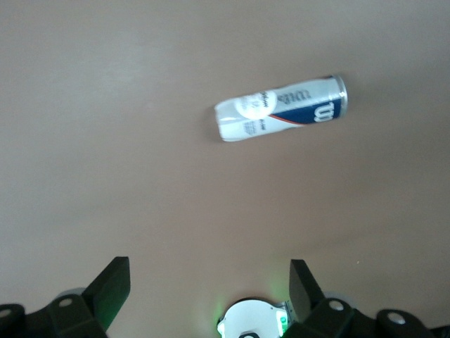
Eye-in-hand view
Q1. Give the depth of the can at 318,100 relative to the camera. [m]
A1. about 0.445 metres

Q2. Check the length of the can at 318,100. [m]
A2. about 0.217 metres

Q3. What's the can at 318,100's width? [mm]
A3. about 70 millimetres

